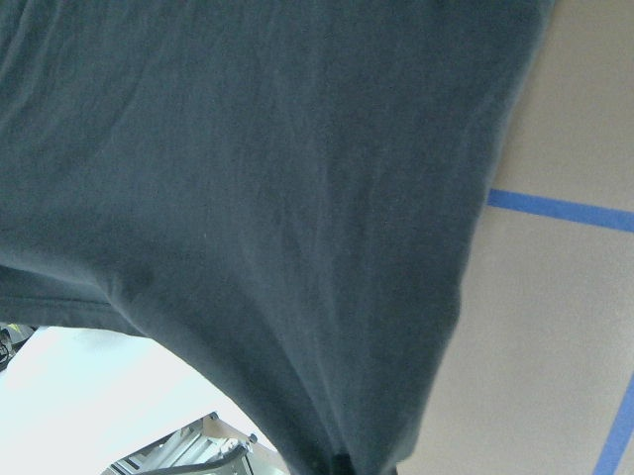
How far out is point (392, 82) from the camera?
226 millimetres

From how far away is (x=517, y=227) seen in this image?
24.2cm

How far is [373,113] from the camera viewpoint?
0.228m

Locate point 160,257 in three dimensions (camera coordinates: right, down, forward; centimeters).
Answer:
(-9.4, 1.3, 27.4)

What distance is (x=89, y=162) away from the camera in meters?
0.307

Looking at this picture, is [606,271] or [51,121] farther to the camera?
[51,121]

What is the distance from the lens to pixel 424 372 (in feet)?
0.690

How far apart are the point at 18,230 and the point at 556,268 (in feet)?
1.111

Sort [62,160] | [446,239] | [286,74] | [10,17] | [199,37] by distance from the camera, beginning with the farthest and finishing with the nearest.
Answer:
[10,17], [62,160], [199,37], [286,74], [446,239]

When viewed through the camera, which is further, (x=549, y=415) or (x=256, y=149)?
(x=549, y=415)

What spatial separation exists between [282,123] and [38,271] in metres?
0.198

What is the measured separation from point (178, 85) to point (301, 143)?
0.099 meters

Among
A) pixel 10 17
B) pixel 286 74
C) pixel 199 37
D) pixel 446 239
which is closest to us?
pixel 446 239

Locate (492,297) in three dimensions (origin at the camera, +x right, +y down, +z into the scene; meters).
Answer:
(0.102, 0.036, 0.266)

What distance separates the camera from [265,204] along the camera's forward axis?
0.814 ft

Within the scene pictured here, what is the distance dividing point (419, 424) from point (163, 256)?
0.170 metres

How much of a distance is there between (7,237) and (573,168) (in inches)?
13.70

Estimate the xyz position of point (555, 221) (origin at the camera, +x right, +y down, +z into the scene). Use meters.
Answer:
(0.119, -0.007, 0.230)

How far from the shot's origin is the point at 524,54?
8.15 inches

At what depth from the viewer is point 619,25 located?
0.184 meters

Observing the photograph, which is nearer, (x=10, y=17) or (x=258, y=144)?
(x=258, y=144)

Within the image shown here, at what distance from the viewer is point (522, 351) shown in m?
0.270

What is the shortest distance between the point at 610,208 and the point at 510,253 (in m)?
0.053
